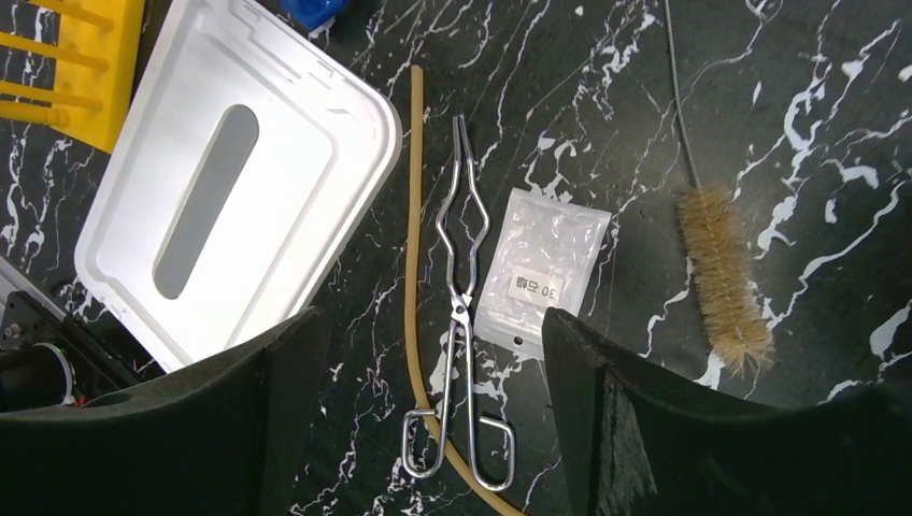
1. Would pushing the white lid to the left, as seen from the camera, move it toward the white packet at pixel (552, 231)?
no
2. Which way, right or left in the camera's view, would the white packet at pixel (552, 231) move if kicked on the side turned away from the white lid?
left
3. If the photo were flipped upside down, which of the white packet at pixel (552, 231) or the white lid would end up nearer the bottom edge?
the white lid
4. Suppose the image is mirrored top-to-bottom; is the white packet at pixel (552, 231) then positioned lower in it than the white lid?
no
